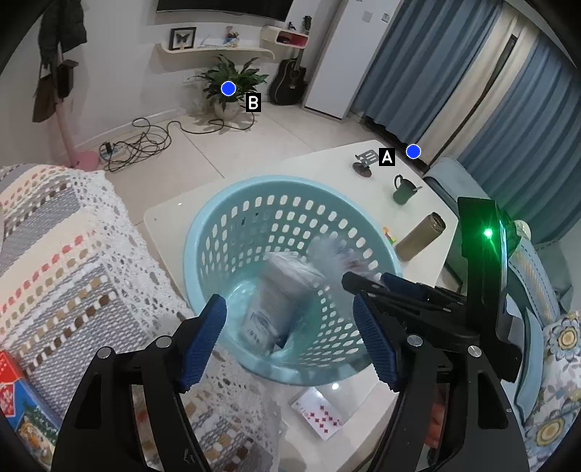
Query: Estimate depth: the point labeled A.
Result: ~212.9 centimeters
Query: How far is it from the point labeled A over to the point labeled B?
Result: ~202.4 centimeters
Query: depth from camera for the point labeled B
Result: ~125.5 centimeters
